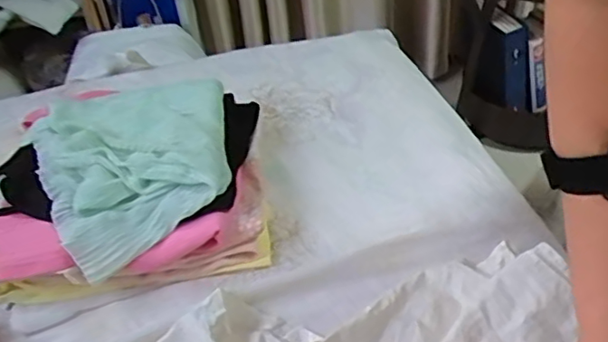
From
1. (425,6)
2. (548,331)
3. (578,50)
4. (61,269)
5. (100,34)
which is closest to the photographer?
(578,50)

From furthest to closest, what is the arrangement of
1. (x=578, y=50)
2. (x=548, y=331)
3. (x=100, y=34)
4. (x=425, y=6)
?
(x=425, y=6) > (x=100, y=34) > (x=548, y=331) > (x=578, y=50)

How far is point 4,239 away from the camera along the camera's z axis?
1.713 feet

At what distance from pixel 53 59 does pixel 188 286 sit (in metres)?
0.79

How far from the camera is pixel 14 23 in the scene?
41.18 inches

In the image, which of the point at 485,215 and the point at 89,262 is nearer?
the point at 89,262

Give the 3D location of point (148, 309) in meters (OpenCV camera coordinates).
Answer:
(-0.142, 0.127, 0.527)

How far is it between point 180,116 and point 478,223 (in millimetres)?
323

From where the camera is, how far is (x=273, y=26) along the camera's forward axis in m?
1.40

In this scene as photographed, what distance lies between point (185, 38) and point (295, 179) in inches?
25.15

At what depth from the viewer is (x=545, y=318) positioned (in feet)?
1.52

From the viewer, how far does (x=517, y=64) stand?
122.8 cm

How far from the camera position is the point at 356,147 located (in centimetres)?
69.8

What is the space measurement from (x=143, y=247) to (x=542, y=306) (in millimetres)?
340

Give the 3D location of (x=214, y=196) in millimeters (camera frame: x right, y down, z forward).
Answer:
(-81, 23, 523)

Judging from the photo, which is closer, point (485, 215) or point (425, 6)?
point (485, 215)

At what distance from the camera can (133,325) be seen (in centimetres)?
50.7

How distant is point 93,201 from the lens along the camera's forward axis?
52.0 centimetres

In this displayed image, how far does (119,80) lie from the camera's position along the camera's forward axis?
83.7 centimetres

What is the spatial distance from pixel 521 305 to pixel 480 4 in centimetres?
94.8

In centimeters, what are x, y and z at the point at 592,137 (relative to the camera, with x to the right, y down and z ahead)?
(14.5, -1.7, 29.1)

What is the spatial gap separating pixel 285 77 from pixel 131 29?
463mm

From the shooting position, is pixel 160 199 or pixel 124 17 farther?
pixel 124 17
